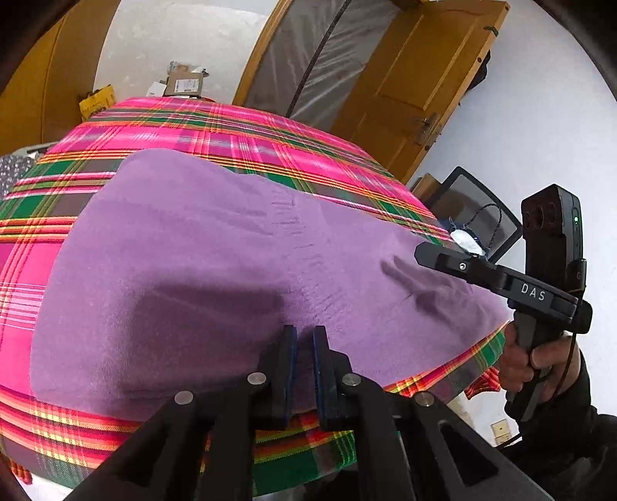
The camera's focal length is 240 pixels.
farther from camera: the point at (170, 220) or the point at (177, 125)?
the point at (177, 125)
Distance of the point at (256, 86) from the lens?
about 1253 millimetres
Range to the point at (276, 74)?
about 1225 millimetres
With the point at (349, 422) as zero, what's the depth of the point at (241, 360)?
about 40 millimetres
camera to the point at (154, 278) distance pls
about 103 millimetres
